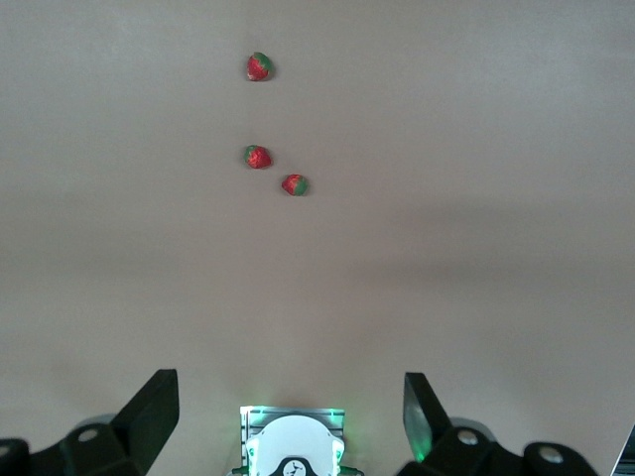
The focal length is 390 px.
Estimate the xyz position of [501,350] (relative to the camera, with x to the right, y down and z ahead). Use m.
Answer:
(0.328, 0.201, 0.689)

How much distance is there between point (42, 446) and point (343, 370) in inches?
24.10

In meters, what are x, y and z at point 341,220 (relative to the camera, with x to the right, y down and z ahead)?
(0.034, -0.029, 0.599)

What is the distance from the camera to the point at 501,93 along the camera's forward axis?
1.774ft

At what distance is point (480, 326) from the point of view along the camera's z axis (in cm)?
67.1

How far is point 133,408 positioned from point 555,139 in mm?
635

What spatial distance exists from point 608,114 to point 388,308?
0.439 meters

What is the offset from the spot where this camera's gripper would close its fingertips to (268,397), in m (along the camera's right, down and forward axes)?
(-0.086, 0.235, 0.551)

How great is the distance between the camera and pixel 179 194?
22.84 inches

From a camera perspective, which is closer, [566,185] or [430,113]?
[430,113]

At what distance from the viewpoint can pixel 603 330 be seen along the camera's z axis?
680 millimetres

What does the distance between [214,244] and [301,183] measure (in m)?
0.173

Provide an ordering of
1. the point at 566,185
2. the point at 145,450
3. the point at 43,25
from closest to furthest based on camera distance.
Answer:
the point at 145,450
the point at 43,25
the point at 566,185

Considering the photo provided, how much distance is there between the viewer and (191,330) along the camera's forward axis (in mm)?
661

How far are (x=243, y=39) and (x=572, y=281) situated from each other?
0.643 meters

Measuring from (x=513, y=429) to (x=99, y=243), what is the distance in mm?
836

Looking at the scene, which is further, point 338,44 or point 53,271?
point 53,271

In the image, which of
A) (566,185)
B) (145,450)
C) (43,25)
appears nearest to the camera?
(145,450)

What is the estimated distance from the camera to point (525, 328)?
26.56 inches

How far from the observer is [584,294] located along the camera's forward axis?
653 millimetres

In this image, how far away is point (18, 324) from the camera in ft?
2.129

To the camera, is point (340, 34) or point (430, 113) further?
point (430, 113)

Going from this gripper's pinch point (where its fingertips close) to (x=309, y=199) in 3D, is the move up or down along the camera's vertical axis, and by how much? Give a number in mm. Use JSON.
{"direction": "up", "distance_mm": 120}

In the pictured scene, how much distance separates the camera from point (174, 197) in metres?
0.581

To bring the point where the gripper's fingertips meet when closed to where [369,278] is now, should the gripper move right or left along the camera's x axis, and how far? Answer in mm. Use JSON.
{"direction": "right", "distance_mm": 92}

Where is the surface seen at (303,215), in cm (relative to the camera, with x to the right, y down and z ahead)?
(-2.6, -3.7, 59.5)

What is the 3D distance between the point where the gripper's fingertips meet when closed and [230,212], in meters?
0.457
